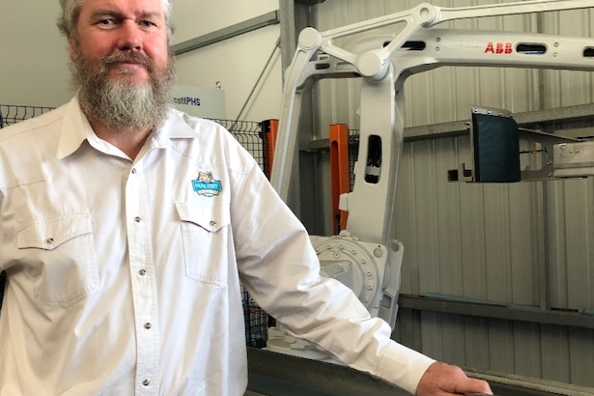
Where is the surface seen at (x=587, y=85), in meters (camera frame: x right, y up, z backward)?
(1.39, 0.54, -2.92)

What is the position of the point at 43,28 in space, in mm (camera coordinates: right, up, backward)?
(-2094, 1402, -4868)

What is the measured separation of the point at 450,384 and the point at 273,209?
51 centimetres

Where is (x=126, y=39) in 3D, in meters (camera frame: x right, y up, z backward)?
(-0.35, 0.33, -1.22)

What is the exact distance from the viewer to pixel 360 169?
2450 mm

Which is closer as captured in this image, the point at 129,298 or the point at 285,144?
the point at 129,298

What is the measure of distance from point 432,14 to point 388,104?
0.37m

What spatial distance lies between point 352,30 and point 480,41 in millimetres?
545

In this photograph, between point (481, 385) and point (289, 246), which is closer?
point (481, 385)

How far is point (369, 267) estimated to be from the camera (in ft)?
7.78

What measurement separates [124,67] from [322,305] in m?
0.65

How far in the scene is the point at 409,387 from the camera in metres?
1.10

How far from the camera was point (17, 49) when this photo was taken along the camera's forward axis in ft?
15.4

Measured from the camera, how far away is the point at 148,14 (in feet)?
4.06

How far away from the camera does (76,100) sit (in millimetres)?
1263

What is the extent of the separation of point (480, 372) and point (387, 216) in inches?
28.9

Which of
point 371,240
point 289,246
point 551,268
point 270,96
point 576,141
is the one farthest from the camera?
point 270,96

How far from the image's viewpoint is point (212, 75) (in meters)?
4.70

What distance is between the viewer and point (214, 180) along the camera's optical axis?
1.28m

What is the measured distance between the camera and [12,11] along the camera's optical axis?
468 cm

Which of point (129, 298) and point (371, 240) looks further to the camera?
point (371, 240)

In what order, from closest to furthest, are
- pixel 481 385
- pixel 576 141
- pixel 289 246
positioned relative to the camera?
pixel 481 385
pixel 289 246
pixel 576 141

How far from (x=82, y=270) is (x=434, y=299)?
2.67 metres
